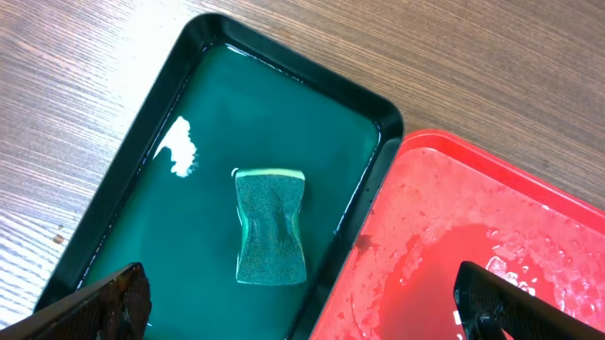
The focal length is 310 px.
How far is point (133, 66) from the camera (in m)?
0.260
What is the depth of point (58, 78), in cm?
25.3
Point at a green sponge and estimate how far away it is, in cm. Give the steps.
Position in the image: (269, 188)
Edge pixels: (270, 169), (271, 284)
Span in pixels = √((271 − 270)² + (284 − 169)²) = 115 px
Physical span ≈ 8.8 cm
Distance = focal length × physical span / span in pixels = 310 × 8.8 / 115 = 23.7 cm
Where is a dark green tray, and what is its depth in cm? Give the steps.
Position in the image: (249, 109)
Edge pixels: (116, 155), (338, 271)
Span in pixels = √((338 − 116)² + (271 − 155)²) = 250 px
Physical span ≈ 19.3 cm
Distance = focal length × physical span / span in pixels = 310 × 19.3 / 250 = 23.9 cm
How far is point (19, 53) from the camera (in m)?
0.251
